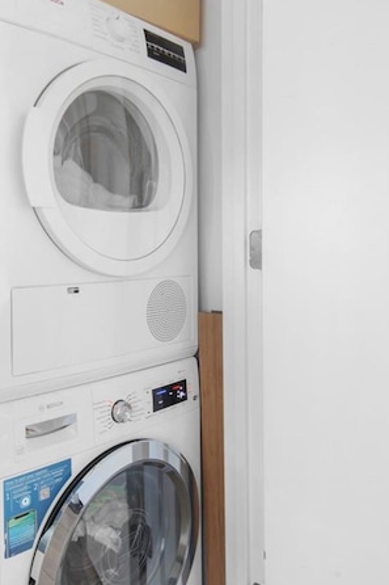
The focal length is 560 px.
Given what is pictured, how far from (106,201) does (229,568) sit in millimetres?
1042

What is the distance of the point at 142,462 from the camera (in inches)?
56.2

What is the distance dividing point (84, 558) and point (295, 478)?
530 mm

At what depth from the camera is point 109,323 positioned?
1.37 metres

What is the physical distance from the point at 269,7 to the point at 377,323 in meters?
0.80

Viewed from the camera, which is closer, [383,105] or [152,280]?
[383,105]

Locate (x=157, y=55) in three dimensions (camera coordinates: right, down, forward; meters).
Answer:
(-0.10, -0.64, 1.46)

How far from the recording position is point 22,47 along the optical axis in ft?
3.74

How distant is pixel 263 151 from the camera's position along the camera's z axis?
1.36 m

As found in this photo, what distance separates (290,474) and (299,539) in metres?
0.15

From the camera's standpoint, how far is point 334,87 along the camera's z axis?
1.26 meters

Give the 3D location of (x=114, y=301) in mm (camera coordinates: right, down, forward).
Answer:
(-199, 16, 1376)

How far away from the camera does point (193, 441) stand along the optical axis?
1618 millimetres

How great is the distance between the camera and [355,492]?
1.31 metres

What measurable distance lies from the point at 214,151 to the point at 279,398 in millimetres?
727

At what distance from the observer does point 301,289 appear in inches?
52.4

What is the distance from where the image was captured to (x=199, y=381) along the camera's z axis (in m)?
1.65

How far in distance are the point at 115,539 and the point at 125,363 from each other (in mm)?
434

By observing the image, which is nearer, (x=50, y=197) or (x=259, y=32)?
(x=50, y=197)

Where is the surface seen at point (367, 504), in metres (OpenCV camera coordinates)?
(0.38, 0.47, 1.30)

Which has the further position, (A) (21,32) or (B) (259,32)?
(B) (259,32)
